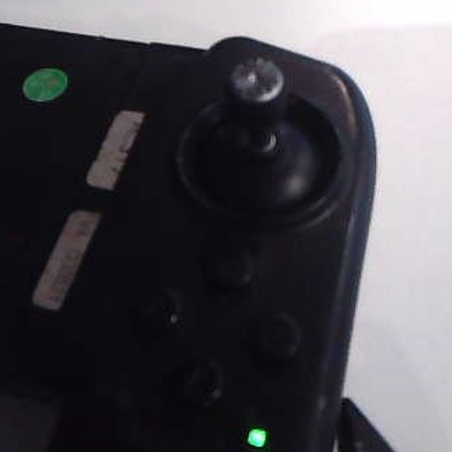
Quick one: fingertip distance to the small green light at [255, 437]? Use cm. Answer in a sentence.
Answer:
The distance separating the small green light at [255, 437] from the fingertips is 1.8 centimeters.
